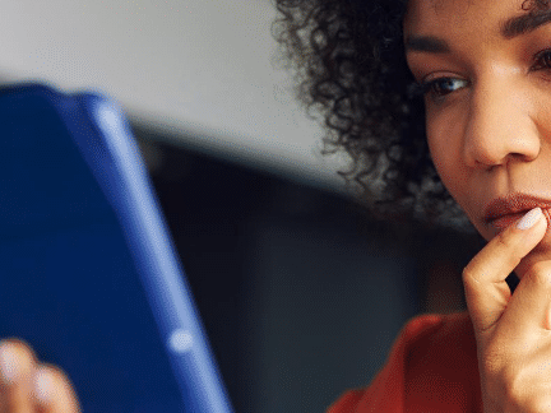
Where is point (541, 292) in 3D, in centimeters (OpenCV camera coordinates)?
(18, 6, 85)

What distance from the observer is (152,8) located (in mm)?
5246

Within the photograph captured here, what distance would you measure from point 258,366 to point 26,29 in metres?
2.26

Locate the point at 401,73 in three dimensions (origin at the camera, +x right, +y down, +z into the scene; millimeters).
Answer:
(128, -135, 1289)

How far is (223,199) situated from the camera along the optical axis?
6.18m

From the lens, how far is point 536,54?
918 millimetres

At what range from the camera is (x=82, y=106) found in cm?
51

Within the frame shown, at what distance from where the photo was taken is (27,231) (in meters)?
0.55

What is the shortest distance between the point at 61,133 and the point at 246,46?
5356 mm

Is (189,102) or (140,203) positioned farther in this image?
(189,102)

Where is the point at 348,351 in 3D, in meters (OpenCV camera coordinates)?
(0.40, 0.79, 6.90)

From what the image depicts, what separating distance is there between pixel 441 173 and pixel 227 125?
4652 millimetres

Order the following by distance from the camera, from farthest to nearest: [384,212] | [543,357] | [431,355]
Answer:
[384,212], [431,355], [543,357]

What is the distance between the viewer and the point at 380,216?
142 cm

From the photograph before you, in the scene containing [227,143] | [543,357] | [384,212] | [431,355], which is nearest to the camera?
[543,357]

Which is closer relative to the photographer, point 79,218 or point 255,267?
point 79,218

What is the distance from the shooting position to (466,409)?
1.11 meters

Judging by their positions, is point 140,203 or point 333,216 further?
point 333,216

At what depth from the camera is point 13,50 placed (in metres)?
4.56

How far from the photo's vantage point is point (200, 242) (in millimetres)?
6196

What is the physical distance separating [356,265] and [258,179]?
1254 millimetres

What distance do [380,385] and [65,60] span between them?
12.5ft

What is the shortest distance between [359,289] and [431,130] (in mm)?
6043
